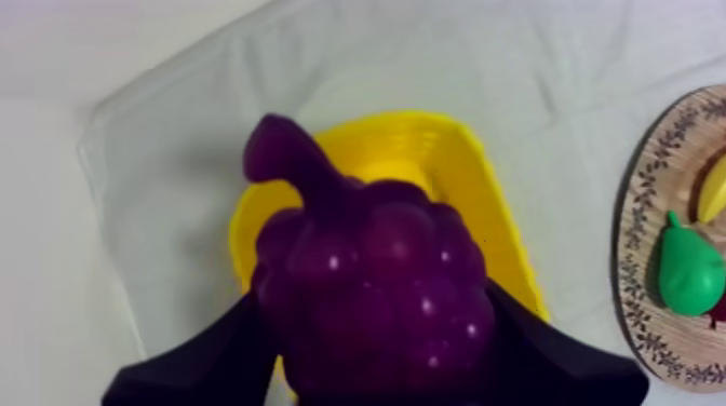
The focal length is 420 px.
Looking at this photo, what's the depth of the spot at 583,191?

around 34.7 centimetres

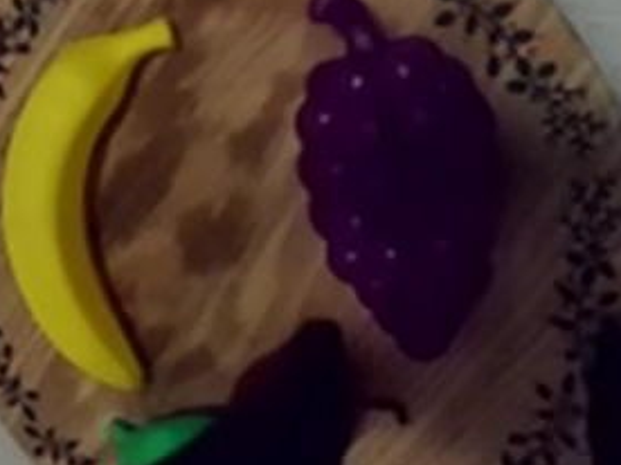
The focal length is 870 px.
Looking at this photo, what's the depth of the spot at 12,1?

around 36.0 centimetres

